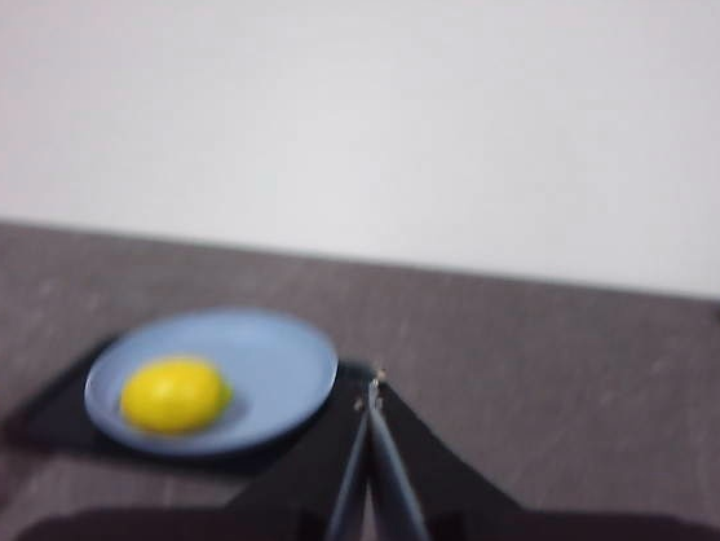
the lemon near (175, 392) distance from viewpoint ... 41.7 centimetres.
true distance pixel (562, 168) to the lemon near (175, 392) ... 54.7 centimetres.
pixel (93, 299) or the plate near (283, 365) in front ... The plate near (283, 365).
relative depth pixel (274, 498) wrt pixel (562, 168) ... -65.6 centimetres.
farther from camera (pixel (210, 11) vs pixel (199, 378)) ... Pixel (210, 11).
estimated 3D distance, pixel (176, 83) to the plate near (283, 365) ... 46.4 centimetres.
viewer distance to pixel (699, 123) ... 68.9 centimetres.
